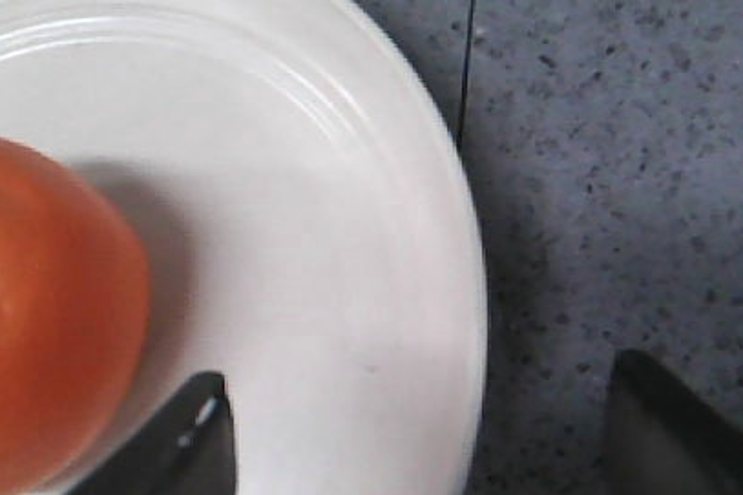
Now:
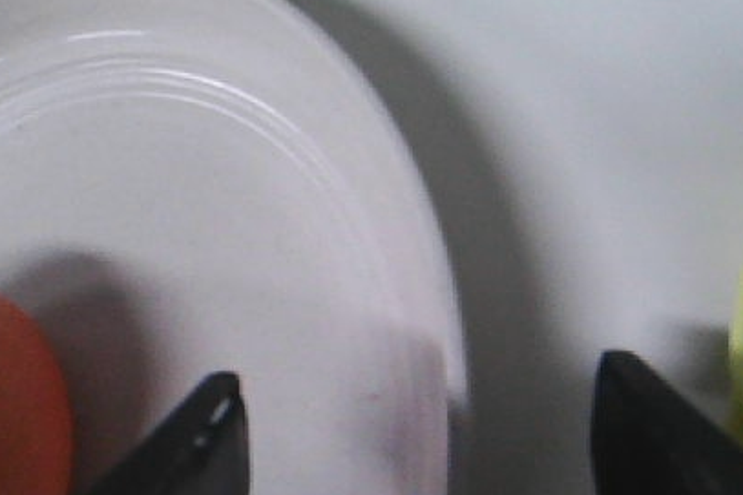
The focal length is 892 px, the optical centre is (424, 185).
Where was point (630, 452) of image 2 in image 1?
on the gripper
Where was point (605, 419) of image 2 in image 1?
on the gripper
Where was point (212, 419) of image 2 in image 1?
on the gripper
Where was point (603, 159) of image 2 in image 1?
out of view
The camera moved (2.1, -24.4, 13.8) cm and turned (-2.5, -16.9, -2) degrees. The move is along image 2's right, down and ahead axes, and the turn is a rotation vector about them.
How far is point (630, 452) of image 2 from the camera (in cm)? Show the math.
In image 1: it moves with the camera, so can't triangulate
Estimated depth ~ 9.9 cm
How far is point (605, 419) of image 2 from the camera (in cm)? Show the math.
In image 1: it moves with the camera, so can't triangulate
Estimated depth ~ 11.0 cm
